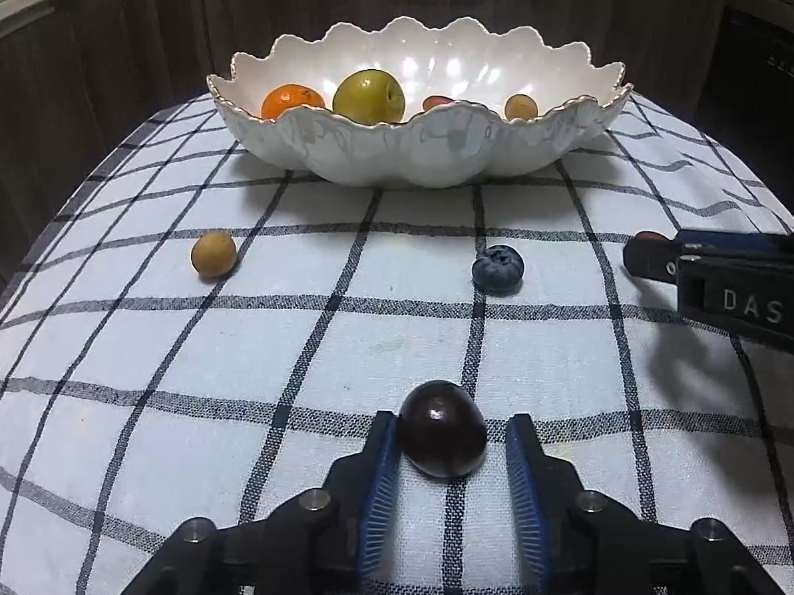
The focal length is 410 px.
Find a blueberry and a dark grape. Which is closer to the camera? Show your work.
Blueberry: pixel (497, 267), depth ≈ 16.6 cm
Dark grape: pixel (442, 437), depth ≈ 10.7 cm
Depths: 10.7 < 16.6
Answer: dark grape
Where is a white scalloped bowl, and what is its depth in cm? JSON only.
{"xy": [416, 147], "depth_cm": 16.2}
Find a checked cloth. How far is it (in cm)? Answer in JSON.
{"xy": [124, 401], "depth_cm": 12.4}
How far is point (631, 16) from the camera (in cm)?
55.3
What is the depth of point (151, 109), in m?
0.635
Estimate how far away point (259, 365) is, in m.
0.142
